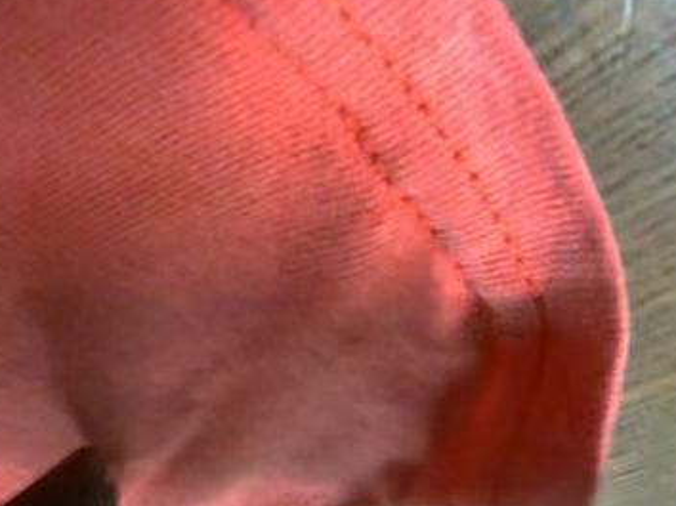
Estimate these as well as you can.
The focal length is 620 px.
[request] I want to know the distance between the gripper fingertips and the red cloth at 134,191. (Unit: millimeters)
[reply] 53 millimeters in a straight line.
